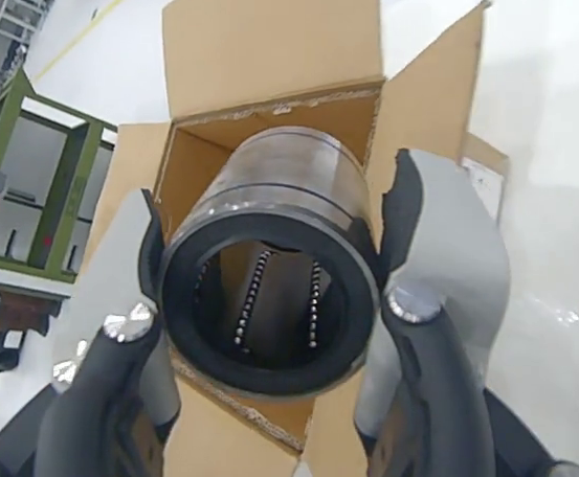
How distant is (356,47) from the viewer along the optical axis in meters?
0.313

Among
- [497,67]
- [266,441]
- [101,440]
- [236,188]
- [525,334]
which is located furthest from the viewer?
[497,67]

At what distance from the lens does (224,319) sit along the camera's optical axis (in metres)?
0.113

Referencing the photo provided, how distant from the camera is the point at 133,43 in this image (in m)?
3.087

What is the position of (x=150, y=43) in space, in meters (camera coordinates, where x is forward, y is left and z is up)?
(2.846, 0.853, 1.143)

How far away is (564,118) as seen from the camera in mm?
374

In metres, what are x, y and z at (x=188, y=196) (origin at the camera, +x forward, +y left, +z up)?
(0.555, 0.118, 0.045)

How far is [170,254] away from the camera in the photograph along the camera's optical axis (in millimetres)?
103

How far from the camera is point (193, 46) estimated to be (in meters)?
0.470

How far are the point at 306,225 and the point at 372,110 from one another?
0.256 m

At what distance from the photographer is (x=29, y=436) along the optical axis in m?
0.077

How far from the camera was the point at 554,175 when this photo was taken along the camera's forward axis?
0.374m

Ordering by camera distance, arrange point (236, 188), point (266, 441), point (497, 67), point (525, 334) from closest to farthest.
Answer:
point (236, 188) < point (266, 441) < point (525, 334) < point (497, 67)

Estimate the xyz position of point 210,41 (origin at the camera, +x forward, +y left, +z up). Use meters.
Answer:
(0.442, 0.076, 0.179)

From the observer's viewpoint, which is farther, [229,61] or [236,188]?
[229,61]

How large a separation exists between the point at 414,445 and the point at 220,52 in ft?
1.376

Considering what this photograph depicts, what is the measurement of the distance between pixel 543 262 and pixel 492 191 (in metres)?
0.065

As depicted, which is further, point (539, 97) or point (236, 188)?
point (539, 97)

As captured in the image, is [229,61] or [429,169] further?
[229,61]

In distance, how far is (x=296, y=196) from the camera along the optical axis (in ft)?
0.339

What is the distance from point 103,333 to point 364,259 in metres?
0.050

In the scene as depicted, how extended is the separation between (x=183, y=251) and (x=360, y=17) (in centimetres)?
25.6

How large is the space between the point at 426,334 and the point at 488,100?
40.2 cm
